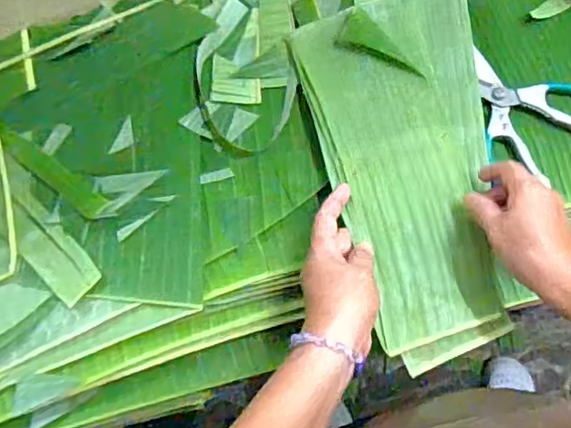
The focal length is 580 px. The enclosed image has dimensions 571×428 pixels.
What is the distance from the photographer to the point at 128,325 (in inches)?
21.64

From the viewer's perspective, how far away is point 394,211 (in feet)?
1.728

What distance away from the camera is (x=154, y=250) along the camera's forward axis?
1.819ft

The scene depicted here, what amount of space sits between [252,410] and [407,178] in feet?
0.796

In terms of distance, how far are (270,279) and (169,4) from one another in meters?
0.309

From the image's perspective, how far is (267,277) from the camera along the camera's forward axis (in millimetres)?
555

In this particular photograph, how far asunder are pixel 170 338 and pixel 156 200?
12.2 cm

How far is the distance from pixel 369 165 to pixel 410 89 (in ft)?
0.311

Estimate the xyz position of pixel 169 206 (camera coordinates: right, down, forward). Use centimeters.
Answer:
(-10.0, -0.9, 56.2)

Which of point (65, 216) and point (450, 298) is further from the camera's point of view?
point (65, 216)

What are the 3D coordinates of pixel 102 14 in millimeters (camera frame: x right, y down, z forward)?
(-186, -211, 649)

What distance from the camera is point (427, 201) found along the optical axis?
52.4 centimetres

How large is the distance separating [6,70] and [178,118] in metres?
0.198

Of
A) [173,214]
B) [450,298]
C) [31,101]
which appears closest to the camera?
[450,298]

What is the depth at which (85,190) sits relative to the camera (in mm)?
583

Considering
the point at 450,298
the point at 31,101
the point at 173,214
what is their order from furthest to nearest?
the point at 31,101
the point at 173,214
the point at 450,298

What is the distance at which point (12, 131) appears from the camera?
63.1cm

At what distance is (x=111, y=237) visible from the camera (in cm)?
56.4

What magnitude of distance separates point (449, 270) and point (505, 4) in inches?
12.01

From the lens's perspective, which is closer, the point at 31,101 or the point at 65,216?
the point at 65,216

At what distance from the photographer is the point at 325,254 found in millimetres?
483

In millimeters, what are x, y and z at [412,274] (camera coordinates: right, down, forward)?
(114, 54, 515)
